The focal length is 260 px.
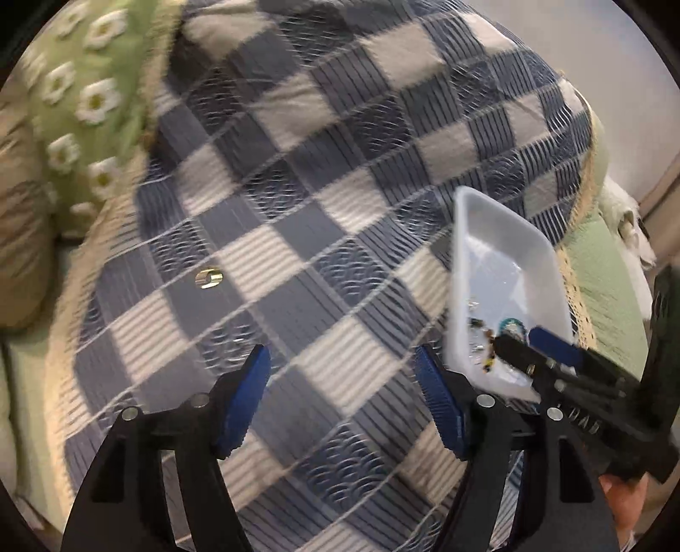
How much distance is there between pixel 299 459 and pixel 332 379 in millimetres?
83

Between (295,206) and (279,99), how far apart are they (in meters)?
0.14

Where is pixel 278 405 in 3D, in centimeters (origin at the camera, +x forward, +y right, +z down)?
(20.9, -5.4, 10.9)

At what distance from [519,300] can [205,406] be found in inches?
16.58

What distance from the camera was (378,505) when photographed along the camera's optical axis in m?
0.17

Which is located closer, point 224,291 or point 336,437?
point 336,437

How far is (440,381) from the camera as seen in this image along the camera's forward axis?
0.08 metres

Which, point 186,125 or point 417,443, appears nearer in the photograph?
point 417,443

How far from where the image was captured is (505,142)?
27.6cm

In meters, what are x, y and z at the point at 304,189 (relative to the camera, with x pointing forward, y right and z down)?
(0.324, -0.045, -0.120)

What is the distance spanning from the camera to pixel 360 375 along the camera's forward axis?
0.781ft

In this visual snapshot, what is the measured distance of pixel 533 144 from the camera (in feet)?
0.89

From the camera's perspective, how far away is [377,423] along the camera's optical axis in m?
0.22

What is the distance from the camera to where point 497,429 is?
56mm

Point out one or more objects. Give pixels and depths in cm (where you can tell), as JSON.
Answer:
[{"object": "green daisy-print cushion", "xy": [81, 97]}, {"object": "tan cushion", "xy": [21, 237]}, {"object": "blue-and-cream checked cloth", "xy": [298, 237], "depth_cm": 30.4}]

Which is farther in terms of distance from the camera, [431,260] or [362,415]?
[431,260]

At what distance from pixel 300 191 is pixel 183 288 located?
188 millimetres

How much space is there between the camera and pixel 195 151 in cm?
26.0
